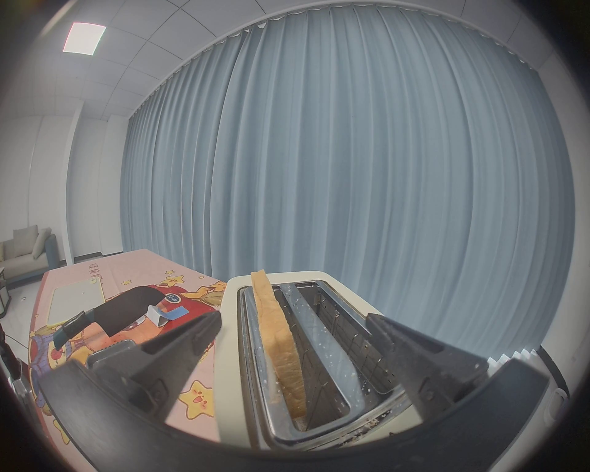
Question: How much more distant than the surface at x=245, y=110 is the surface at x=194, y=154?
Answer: Around 23.7 cm deeper.

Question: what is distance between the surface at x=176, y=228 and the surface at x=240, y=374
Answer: I'd say 173.6 cm.

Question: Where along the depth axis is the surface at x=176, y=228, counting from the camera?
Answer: Maybe 136.8 cm.

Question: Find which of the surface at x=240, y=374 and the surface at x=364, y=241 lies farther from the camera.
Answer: The surface at x=364, y=241 is farther.

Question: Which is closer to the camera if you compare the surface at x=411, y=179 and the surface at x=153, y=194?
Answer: The surface at x=411, y=179.

